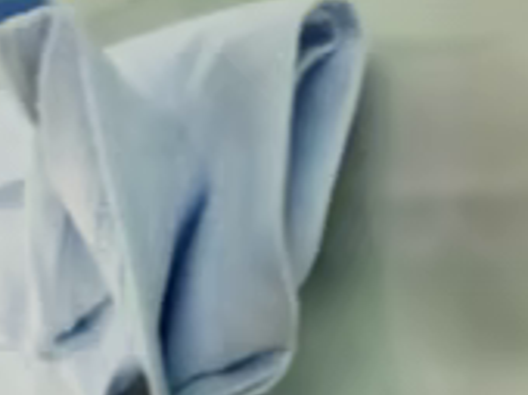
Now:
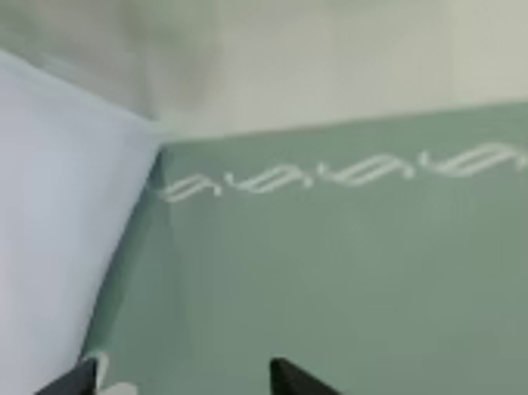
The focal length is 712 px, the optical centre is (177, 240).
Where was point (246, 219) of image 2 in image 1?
out of view
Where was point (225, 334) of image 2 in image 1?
out of view
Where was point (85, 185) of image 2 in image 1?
out of view
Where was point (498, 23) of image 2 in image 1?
out of view
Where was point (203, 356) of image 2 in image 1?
out of view
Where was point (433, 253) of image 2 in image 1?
out of view
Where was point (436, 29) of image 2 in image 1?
out of view
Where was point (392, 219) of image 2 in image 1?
out of view
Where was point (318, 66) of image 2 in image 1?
out of view
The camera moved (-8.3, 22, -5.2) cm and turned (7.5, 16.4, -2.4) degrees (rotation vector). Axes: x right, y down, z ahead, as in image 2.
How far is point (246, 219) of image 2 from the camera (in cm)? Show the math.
Same point in image 1: out of view, so can't triangulate
Depth ≈ 28.5 cm
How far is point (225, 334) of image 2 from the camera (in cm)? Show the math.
Same point in image 1: out of view, so can't triangulate
Depth ≈ 29.8 cm
